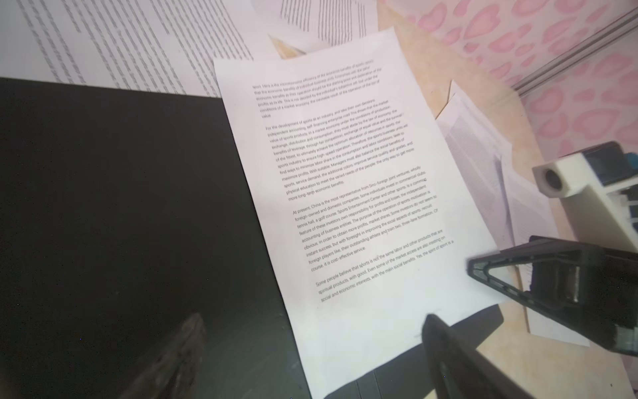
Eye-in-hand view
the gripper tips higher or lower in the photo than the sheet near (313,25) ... lower
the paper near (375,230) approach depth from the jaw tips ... 12.8 cm
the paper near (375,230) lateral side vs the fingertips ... right
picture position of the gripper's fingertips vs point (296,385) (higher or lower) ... higher
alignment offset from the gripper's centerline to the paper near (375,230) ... right by 6.8 cm, down by 4.1 cm
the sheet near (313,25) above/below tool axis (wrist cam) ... up by 15.0 cm
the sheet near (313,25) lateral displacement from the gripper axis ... right by 0.9 cm
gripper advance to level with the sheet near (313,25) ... 31.8 cm
